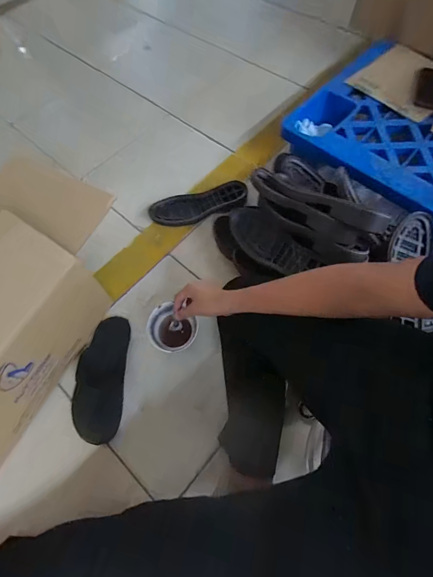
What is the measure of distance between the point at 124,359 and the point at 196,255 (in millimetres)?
318

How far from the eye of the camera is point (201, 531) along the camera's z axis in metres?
0.454

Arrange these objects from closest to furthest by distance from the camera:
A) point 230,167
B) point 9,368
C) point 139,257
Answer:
point 9,368, point 139,257, point 230,167

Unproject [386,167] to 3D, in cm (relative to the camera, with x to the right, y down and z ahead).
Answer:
(40.5, -29.0, 75.7)

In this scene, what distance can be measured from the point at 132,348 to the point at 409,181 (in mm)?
754

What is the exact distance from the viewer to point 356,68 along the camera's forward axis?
34.54 inches

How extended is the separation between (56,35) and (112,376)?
4.752 ft

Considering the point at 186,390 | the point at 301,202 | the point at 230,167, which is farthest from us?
the point at 230,167

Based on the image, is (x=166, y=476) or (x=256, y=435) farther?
(x=166, y=476)

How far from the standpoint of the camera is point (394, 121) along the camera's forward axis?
2.658ft

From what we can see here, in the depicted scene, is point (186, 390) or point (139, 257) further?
point (139, 257)

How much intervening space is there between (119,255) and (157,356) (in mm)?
275

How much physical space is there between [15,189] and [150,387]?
52.5cm

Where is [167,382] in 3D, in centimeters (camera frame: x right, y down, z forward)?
(-11.2, 20.9, 73.0)

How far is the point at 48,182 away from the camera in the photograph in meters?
0.676

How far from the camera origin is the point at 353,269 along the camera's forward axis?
1.395ft

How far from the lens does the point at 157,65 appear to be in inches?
52.69

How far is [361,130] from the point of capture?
2.695 feet

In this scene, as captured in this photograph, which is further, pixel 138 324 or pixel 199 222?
pixel 199 222

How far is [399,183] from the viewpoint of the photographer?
0.750m

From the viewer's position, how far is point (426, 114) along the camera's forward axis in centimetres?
79.7

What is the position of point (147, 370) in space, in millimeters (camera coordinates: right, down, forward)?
(-159, 184, 737)

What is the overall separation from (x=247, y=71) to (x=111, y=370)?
126.9 cm
